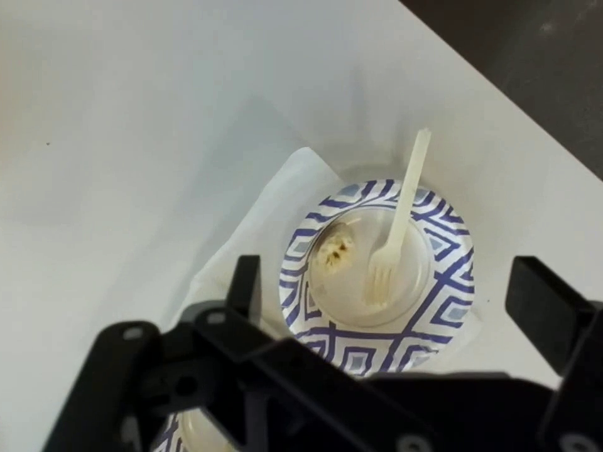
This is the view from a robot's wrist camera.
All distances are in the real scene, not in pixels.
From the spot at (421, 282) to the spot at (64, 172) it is 28 centimeters.
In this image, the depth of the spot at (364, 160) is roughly 36 centimeters.
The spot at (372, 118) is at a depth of 35 centimeters.
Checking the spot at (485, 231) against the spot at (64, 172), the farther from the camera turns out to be the spot at (485, 231).
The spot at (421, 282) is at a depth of 38 centimeters.
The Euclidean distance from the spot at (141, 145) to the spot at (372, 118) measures 17 centimeters.
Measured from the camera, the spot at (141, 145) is 33 centimeters away.
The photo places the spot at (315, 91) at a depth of 34 centimeters.
